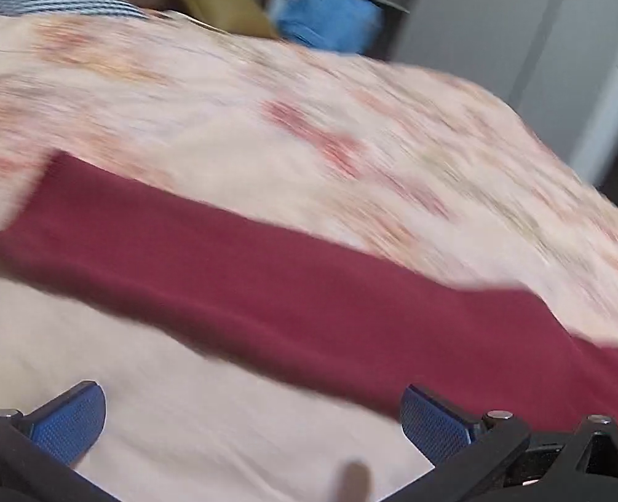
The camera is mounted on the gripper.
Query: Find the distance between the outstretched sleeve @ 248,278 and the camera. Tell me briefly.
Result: The range from the camera to the outstretched sleeve @ 248,278 is 0.214 metres.
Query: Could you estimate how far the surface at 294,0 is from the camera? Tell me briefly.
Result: Measured from the camera, the surface at 294,0 is 2.324 metres away.
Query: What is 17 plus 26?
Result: 43
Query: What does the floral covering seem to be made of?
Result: It seems to be made of soft fabric.
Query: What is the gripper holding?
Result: The gripper doesn't appear to be holding anything.
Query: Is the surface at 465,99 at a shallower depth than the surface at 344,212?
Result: No
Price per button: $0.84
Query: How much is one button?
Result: $0.84
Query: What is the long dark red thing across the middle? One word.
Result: Sleeve
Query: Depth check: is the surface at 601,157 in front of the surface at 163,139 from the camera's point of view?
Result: No
